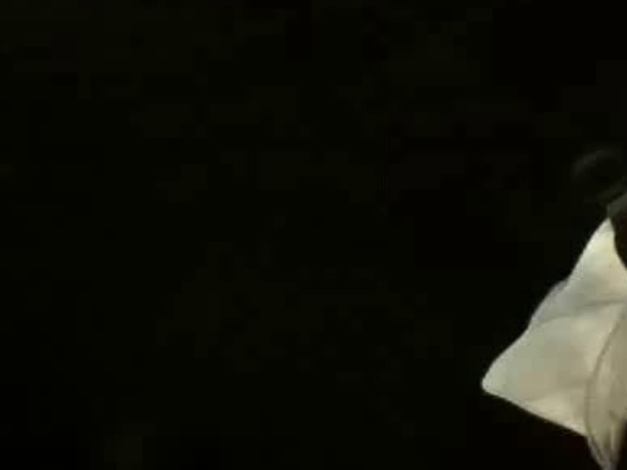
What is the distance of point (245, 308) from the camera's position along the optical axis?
591mm

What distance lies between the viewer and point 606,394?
616mm

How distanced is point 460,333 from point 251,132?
14.6 cm

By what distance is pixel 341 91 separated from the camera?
548mm

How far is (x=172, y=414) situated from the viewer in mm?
614

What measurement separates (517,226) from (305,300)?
10.2 centimetres

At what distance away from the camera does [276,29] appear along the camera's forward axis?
535 millimetres

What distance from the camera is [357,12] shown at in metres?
0.534

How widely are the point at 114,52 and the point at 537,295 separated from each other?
0.231 m

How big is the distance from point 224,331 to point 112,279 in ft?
0.204

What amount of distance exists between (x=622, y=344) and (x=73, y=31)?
0.974 ft

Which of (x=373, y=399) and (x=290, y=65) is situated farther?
(x=373, y=399)

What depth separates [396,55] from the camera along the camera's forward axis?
21.42 inches

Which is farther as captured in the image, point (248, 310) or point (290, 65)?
point (248, 310)

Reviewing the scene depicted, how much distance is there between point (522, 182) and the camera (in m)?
0.573

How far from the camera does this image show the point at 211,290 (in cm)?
58.5

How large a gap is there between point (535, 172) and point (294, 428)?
173mm

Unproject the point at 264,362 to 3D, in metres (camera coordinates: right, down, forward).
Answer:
(-0.025, 0.064, 0.604)

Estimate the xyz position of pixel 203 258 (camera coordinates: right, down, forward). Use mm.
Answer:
(-53, 11, 577)

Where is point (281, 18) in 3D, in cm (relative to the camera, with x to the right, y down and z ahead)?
(-1.6, -9.3, 53.3)

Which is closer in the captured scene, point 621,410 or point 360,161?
point 360,161
